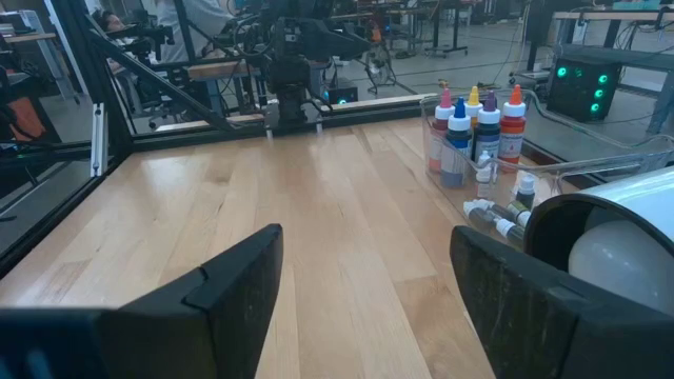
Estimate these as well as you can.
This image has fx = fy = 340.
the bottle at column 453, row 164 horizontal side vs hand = right
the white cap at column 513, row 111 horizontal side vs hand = right
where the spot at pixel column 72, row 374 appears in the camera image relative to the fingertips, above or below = below
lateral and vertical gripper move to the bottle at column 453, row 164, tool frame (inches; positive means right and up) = (5.7, -2.8)
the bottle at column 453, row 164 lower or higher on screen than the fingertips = higher
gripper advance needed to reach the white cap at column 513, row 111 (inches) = 14.2
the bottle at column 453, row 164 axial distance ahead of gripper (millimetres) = 334
